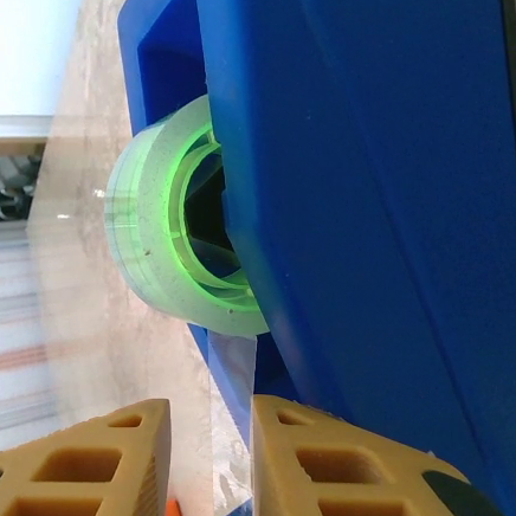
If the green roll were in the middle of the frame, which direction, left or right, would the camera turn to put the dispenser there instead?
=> Right
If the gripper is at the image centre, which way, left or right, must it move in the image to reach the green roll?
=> Left
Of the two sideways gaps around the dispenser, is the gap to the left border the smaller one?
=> No
